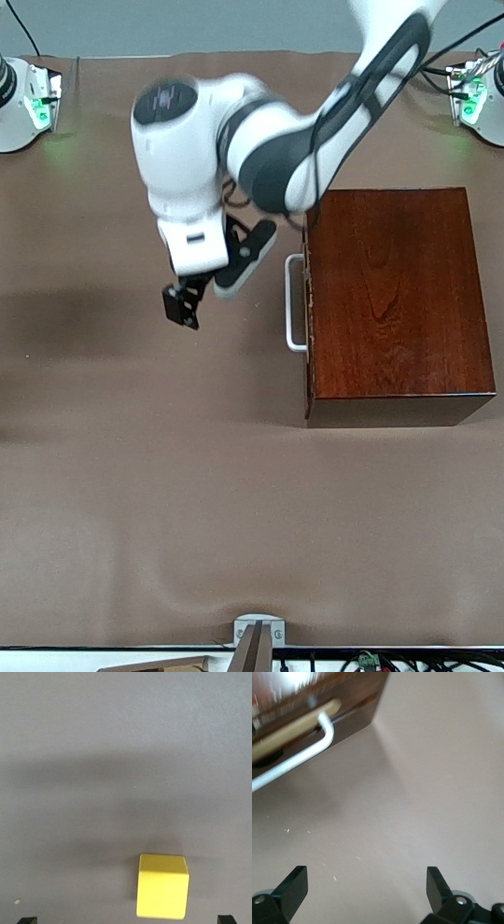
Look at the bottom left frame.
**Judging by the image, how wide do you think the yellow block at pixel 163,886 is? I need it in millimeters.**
Probably around 50 mm.

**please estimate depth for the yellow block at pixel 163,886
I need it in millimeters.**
I'd estimate 297 mm.

